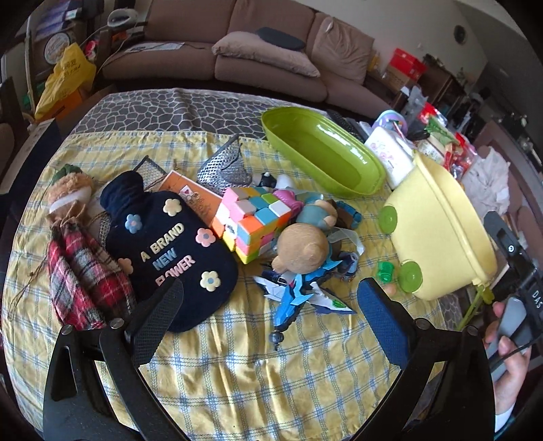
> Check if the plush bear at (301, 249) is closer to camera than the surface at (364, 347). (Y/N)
Y
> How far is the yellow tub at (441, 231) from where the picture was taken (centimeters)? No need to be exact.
23 centimeters
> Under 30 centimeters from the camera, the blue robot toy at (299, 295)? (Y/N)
Y
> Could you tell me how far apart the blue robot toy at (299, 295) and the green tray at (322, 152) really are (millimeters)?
352 millimeters
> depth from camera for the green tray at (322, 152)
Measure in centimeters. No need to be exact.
45 centimeters
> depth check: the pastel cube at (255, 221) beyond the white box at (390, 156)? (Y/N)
N
